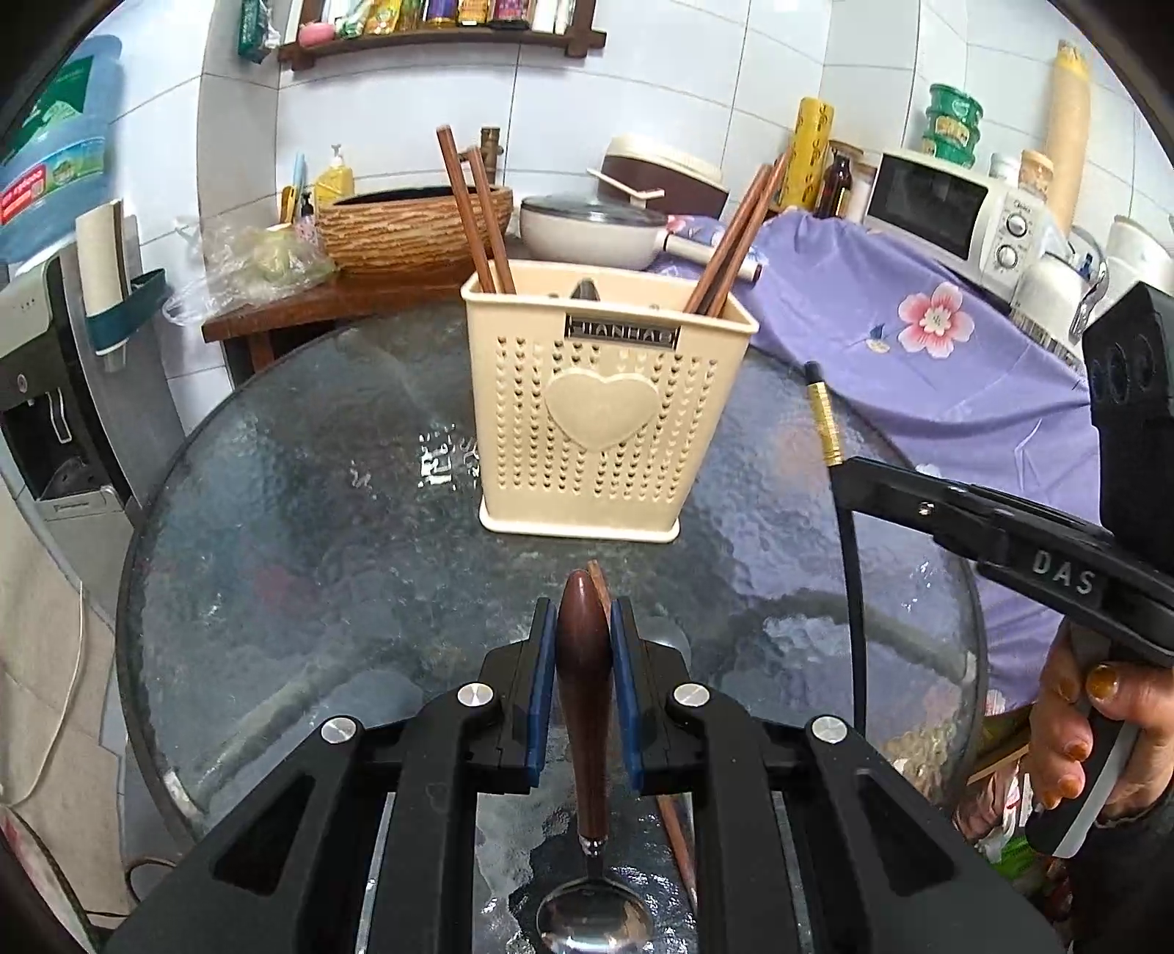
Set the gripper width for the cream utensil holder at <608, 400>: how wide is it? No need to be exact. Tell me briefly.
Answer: It measures about 13 centimeters.
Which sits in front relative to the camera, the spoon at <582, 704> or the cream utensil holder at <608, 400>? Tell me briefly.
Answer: That's the spoon.
